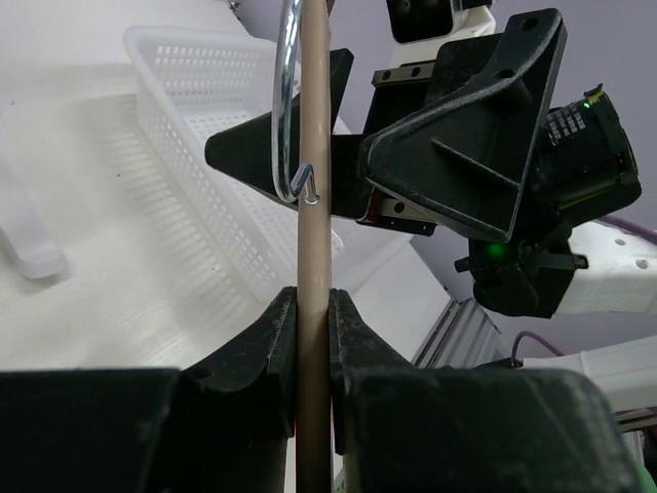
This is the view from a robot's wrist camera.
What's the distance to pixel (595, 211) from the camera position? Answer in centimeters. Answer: about 26.0 cm
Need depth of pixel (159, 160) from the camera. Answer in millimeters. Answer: about 472 mm
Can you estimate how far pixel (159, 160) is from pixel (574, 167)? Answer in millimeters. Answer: about 424 mm
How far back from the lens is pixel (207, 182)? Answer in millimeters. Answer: about 404 mm
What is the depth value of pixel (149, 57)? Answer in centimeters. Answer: about 43.0 cm
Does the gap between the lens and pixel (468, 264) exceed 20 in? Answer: no
